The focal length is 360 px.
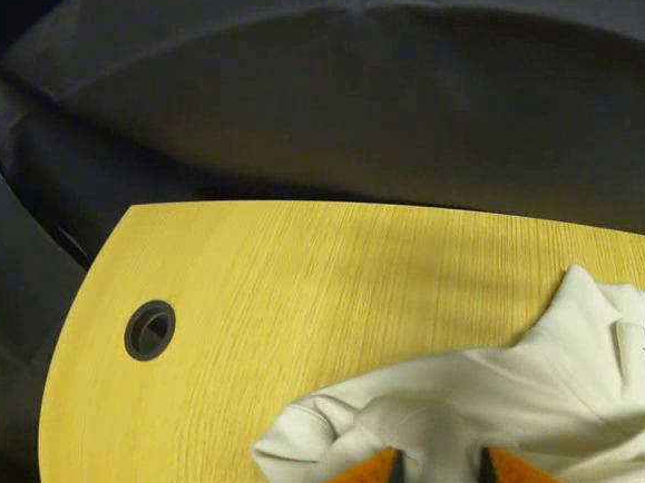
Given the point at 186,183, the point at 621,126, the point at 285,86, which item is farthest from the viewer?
the point at 186,183

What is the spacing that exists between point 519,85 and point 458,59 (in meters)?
0.04

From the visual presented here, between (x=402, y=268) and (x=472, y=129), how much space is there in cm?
11.7

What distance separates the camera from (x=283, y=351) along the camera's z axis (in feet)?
0.73

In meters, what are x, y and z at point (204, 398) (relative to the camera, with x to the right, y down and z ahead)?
(-0.089, 0.111, 0.214)

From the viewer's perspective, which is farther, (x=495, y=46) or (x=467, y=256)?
(x=467, y=256)

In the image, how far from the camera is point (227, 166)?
12.69 inches

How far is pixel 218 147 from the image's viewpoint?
11.99 inches

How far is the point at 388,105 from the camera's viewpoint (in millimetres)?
215

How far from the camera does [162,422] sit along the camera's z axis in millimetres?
211

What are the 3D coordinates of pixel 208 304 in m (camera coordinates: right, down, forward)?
(-0.091, 0.050, 0.268)

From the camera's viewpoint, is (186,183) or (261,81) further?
(186,183)

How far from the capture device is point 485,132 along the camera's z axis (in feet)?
0.67

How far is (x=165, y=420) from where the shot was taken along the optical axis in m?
0.21

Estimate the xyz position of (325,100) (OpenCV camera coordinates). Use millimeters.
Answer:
(-6, -108, 229)

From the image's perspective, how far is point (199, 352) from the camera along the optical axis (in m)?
0.24

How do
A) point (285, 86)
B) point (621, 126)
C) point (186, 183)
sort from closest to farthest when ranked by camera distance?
point (621, 126) < point (285, 86) < point (186, 183)

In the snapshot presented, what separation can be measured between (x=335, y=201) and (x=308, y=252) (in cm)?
6.2

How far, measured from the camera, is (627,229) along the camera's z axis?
8.16 inches

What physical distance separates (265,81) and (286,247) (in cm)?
14.5

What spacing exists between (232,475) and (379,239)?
212 mm

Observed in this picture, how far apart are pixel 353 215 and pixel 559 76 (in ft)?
0.63
